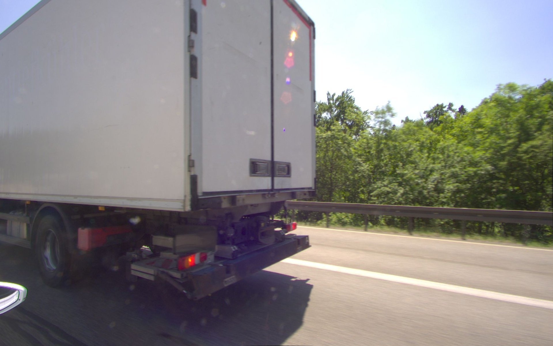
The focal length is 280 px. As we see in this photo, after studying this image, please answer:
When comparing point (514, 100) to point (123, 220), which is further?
point (514, 100)

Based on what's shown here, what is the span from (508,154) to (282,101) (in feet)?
49.8

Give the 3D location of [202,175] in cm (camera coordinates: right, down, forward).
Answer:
(-63, -2, 238)

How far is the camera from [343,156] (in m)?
16.5

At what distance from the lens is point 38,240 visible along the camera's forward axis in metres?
4.49

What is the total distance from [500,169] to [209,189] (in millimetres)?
16497

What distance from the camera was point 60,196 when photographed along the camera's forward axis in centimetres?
371

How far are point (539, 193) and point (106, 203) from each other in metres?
17.3

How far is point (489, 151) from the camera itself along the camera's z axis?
14.6 m

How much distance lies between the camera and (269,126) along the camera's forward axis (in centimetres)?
307

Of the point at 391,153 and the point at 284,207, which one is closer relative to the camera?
the point at 284,207

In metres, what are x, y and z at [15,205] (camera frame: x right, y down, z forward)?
(-5.24, 0.52, 5.67)

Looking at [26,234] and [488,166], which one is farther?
[488,166]

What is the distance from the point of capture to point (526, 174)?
1334 cm

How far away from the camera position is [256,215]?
311cm

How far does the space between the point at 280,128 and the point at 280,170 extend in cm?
47

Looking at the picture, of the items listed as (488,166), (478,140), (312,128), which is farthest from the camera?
(478,140)

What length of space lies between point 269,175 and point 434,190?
15.6 metres

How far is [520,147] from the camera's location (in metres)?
13.2

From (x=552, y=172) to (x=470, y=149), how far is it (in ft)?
13.4

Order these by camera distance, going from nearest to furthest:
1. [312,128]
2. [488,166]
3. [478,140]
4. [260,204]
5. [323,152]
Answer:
[260,204] → [312,128] → [323,152] → [488,166] → [478,140]

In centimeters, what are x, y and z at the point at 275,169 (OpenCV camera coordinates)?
(-2, -10, 318)

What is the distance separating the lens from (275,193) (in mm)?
3093
